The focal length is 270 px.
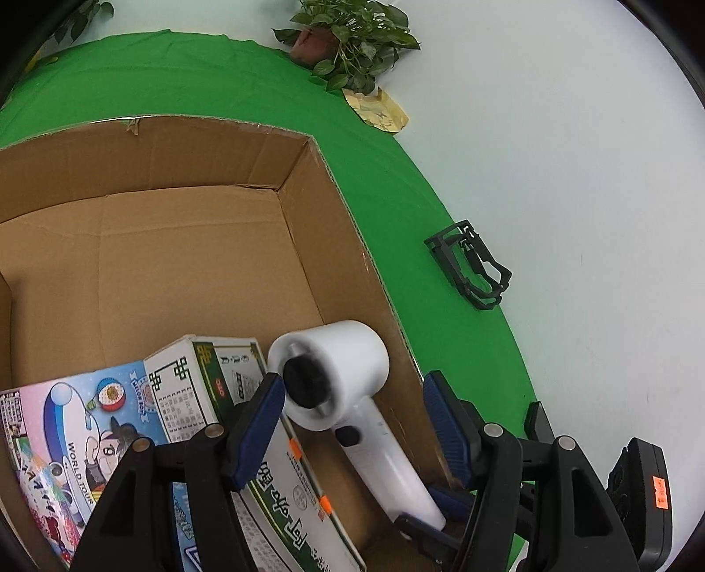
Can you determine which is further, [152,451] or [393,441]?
[393,441]

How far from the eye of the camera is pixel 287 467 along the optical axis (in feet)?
0.384

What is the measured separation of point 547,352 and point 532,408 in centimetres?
11.1

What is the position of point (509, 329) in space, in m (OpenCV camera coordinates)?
(0.305, 0.048, 0.463)

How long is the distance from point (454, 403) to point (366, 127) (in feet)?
1.961

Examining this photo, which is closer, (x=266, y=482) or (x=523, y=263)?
(x=266, y=482)

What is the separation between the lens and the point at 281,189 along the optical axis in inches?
9.59

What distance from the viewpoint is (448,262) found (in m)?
0.374

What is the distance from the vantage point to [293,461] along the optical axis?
0.403 ft

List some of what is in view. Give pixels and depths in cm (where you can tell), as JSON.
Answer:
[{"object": "colourful cartoon-printed box", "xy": [75, 431]}, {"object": "white hair dryer", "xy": [339, 379], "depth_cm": 12.8}, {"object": "cardboard box", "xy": [335, 229], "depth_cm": 20.0}]

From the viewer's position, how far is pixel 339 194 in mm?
192

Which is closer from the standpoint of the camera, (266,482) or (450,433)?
(450,433)

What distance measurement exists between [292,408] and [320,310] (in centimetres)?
10.0

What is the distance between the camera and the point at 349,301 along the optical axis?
199mm

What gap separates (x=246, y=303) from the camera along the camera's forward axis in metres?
0.185

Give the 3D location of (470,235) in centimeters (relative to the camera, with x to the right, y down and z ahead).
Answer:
(20.6, -12.2, 43.2)

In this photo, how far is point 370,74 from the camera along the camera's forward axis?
1.716 ft

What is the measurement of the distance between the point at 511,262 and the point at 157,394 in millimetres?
542
